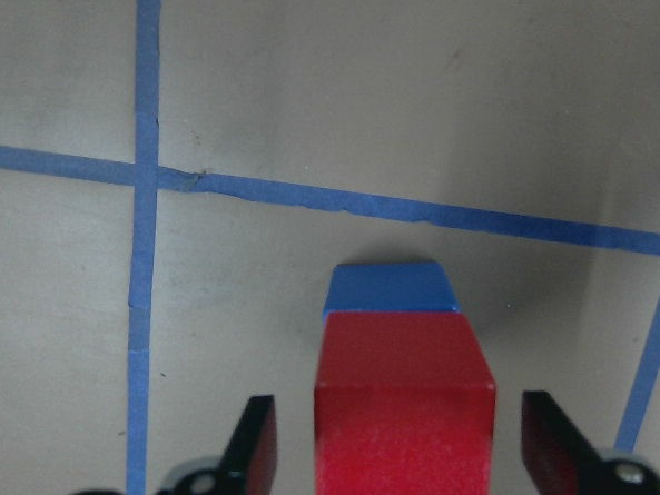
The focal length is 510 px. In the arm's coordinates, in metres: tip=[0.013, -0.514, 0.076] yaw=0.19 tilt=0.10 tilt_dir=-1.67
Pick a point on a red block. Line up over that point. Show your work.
Red block: pixel (406, 406)
Where the gripper would land: (397, 417)
Gap right in the image ≈ 0.001 m
Gap up in the image ≈ 0.015 m
Image right, in the arm's axes = (cos(yaw), sin(yaw)) = (cos(0.19), sin(0.19)) = (0.982, 0.189)
Image up, in the arm's axes = (-sin(yaw), cos(yaw)) = (-0.189, 0.982)
Move = gap right × image right + gap up × image up = 0.001 × (0.982, 0.189) + 0.015 × (-0.189, 0.982) = (-0.002, 0.015) m
New position = tip + move = (0.013, -0.514) + (-0.002, 0.015) = (0.011, -0.499) m
Distance to move = √((-0.002)² + 0.015²) = 0.015 m
Lined up before the move (within 0.02 m)? 0.015 < 0.02, so yes
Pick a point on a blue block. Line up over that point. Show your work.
Blue block: pixel (390, 289)
Where the gripper would land: (397, 417)
Gap right in the image ≈ -0.001 m
Gap up in the image ≈ 0.027 m
Image right, in the arm's axes = (cos(yaw), sin(yaw)) = (cos(0.19), sin(0.19)) = (0.982, 0.189)
Image up, in the arm's axes = (-sin(yaw), cos(yaw)) = (-0.189, 0.982)
Move = gap right × image right + gap up × image up = -0.001 × (0.982, 0.189) + 0.027 × (-0.189, 0.982) = (-0.006, 0.026) m
New position = tip + move = (0.013, -0.514) + (-0.006, 0.026) = (0.007, -0.488) m
Distance to move = √((-0.006)² + 0.026²) = 0.027 m
Lined up before the move (within 0.02 m)? 0.027 ≥ 0.02, so no
